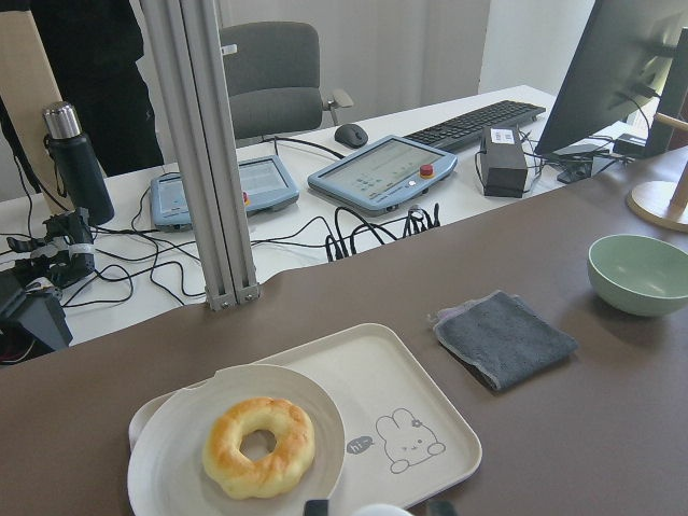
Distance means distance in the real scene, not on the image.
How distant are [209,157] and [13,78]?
2.102 ft

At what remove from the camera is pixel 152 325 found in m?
0.639

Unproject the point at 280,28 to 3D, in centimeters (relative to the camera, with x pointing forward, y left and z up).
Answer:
(198.5, 25.1, 90.7)

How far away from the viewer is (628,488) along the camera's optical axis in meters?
0.453

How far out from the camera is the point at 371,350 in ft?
1.952

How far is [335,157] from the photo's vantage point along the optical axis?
4.173ft

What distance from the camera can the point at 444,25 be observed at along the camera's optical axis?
2355 millimetres

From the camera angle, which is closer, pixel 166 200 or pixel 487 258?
pixel 487 258

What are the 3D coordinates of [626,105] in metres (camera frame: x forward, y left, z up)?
(1.042, -0.587, 0.319)

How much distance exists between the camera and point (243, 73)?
2038 mm

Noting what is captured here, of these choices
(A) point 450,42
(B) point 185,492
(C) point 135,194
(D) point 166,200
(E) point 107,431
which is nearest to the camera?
(B) point 185,492

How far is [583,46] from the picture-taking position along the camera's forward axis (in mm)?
801

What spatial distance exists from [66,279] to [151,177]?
422 mm

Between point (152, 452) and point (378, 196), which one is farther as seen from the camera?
point (378, 196)

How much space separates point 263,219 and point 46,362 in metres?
0.527

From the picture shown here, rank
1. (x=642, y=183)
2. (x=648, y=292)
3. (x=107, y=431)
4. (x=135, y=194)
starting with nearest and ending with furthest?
(x=107, y=431)
(x=648, y=292)
(x=642, y=183)
(x=135, y=194)

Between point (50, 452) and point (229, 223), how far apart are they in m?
0.301

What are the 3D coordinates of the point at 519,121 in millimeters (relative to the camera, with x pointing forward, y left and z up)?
(1374, -480, 375)

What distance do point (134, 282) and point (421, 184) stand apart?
60.2cm

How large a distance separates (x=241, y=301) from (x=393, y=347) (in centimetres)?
21.2

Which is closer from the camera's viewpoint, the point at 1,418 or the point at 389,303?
the point at 1,418

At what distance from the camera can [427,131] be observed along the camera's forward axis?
1.335 meters

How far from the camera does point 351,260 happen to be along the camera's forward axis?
74.5 cm
